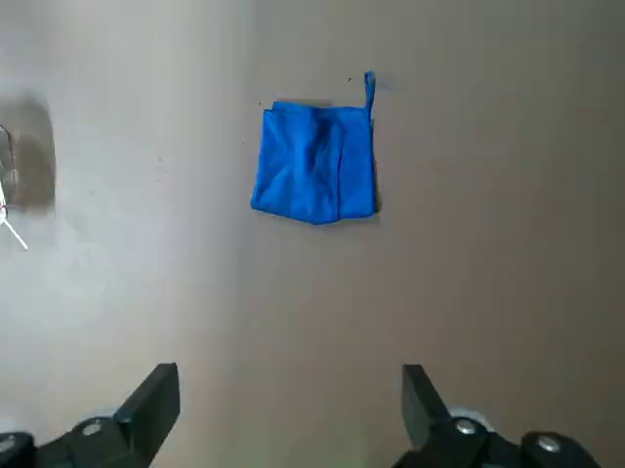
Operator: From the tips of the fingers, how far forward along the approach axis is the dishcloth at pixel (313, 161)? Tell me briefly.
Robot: 35.3cm from the fingertips.
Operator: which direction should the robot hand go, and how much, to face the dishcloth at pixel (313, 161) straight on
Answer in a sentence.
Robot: Slide 0.7cm right and 11.2cm up.
